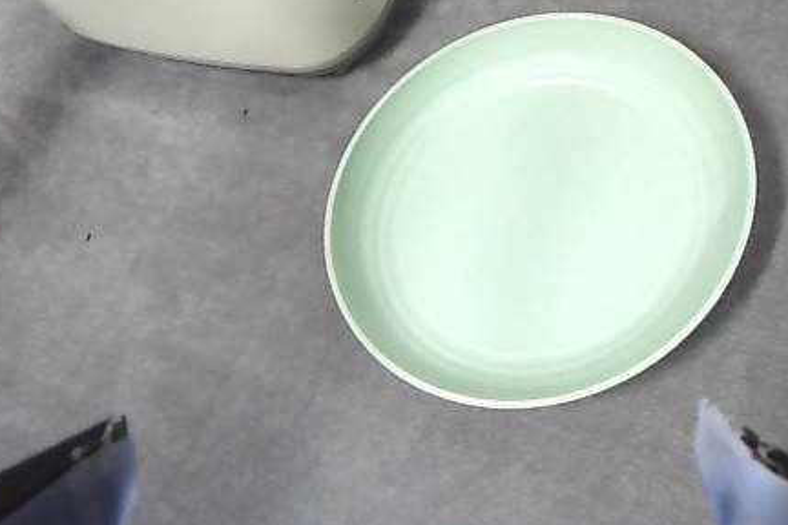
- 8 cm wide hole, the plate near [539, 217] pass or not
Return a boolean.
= False
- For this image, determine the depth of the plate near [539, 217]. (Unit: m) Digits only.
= 0.386
